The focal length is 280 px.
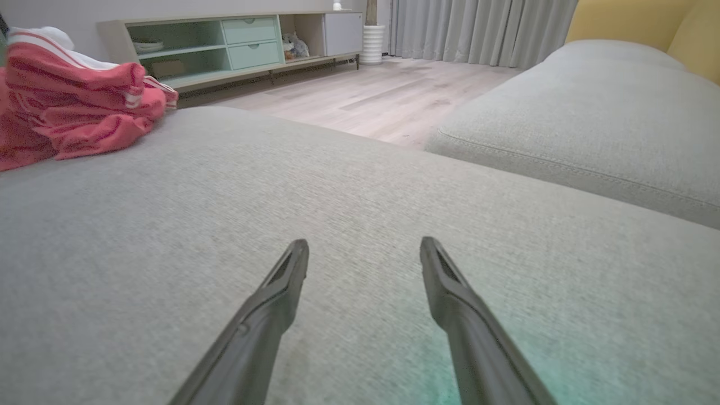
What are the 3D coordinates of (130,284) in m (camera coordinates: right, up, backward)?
(-0.113, -0.029, -0.134)

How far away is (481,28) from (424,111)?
82.06 inches

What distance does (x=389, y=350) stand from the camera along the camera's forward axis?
104mm

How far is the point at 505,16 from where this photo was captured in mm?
2711

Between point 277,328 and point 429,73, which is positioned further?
point 429,73

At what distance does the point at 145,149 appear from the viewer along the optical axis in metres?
0.278

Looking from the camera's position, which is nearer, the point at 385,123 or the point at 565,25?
the point at 385,123

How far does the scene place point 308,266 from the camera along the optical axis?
0.453 feet

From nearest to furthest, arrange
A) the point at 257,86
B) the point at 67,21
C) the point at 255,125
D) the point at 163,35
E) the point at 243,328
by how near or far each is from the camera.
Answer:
the point at 243,328 → the point at 255,125 → the point at 67,21 → the point at 163,35 → the point at 257,86

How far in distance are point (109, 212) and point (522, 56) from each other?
143.13 inches

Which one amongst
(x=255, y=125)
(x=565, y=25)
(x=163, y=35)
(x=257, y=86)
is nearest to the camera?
(x=255, y=125)

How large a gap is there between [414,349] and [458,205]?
110mm

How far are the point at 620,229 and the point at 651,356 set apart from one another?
10.1 cm

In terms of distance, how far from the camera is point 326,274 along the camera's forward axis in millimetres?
133

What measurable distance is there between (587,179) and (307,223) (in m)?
0.360

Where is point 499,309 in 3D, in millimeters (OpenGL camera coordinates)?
(59, -36, -117)

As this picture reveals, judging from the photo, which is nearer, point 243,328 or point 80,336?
point 243,328

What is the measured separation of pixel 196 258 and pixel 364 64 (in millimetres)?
3408

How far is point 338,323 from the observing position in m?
0.113

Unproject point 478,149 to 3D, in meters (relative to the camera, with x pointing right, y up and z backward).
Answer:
(0.174, 0.110, -0.404)

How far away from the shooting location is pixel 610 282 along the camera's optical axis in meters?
0.128

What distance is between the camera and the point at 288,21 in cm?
235.6

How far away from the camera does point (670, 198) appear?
0.958ft
